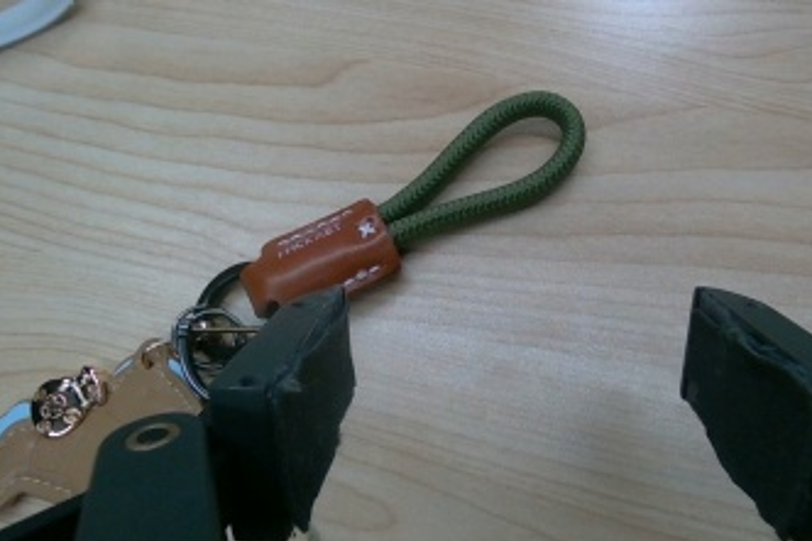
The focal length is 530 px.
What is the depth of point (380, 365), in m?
0.138
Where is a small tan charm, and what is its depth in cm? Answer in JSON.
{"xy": [42, 429], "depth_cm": 13.1}
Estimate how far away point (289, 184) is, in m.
0.159
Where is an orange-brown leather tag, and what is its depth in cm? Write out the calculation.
Position in the image: (319, 255)
Opposite edges: (250, 293), (386, 234)
Apparent size = sqrt((386 - 250)^2 + (293 - 234)^2) = 148 px
True size: about 3.8 cm
Distance from the camera = focal length * true size / apparent size = 530 * 3.8 / 148 = 13.6 cm
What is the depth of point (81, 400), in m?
0.133
